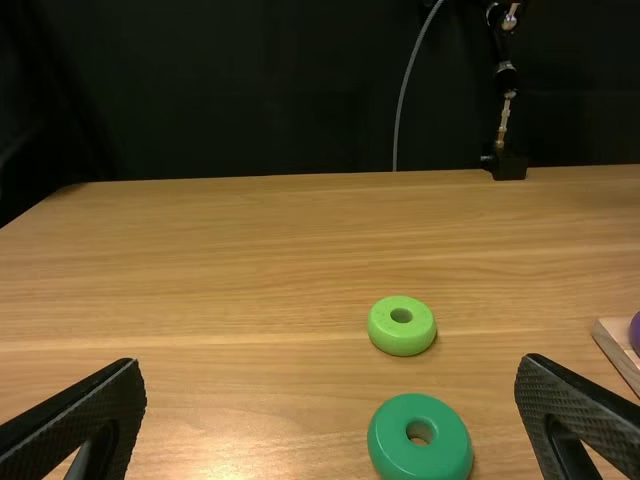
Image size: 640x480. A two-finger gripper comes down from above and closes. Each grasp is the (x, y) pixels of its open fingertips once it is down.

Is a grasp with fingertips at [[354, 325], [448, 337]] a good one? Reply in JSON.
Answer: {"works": true}

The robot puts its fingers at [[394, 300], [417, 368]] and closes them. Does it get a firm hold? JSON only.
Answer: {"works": true}

